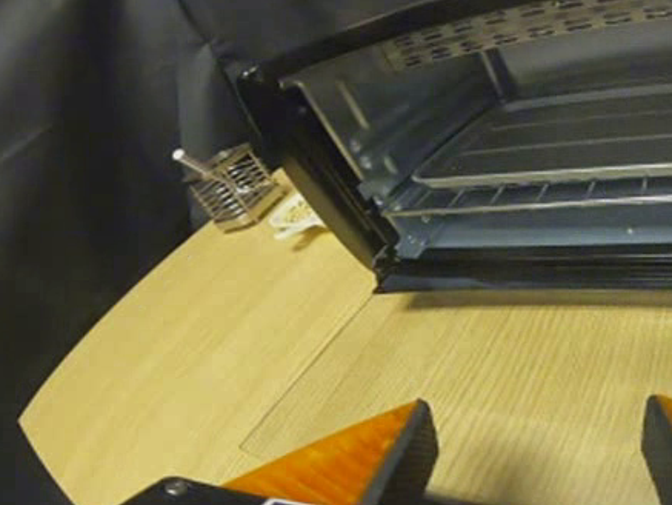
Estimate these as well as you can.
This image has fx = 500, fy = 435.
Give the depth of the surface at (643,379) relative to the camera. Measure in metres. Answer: 0.177
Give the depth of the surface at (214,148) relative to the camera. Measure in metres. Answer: 1.268
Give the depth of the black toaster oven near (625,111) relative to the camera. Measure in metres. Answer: 0.263
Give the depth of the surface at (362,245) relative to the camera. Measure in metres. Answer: 0.311
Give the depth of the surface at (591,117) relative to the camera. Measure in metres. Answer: 0.277
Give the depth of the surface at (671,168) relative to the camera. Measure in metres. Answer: 0.185
